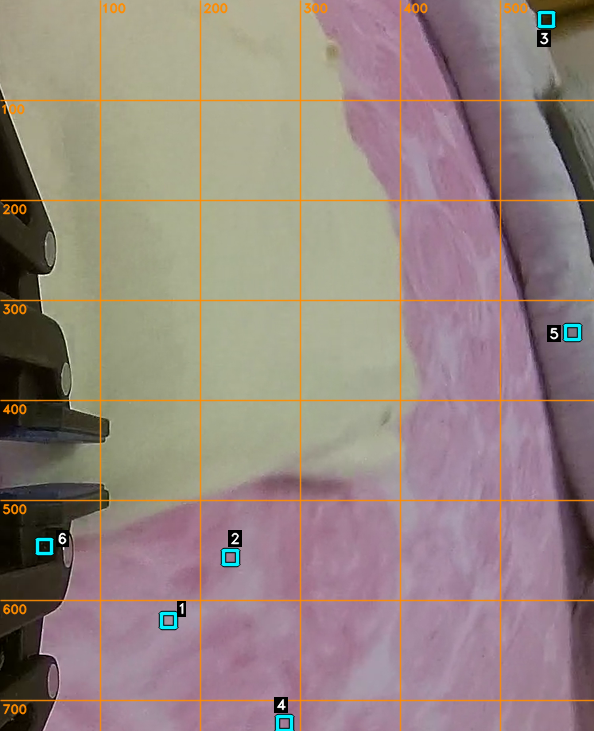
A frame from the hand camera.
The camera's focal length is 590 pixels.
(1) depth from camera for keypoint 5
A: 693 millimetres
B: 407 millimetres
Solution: A
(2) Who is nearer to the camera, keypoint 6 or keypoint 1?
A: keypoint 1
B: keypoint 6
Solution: B
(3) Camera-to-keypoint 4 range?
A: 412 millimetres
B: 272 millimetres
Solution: B
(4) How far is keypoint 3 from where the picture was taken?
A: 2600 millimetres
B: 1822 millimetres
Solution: B
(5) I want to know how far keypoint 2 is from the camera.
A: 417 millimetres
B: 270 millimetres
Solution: B
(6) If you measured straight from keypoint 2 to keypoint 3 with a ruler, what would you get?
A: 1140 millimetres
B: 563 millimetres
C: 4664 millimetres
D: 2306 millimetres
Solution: D
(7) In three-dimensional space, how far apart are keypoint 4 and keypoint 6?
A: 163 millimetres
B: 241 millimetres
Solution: B
